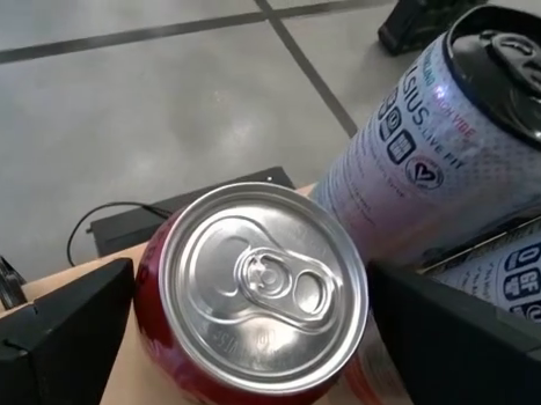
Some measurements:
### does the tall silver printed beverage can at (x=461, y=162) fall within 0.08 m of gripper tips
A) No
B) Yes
B)

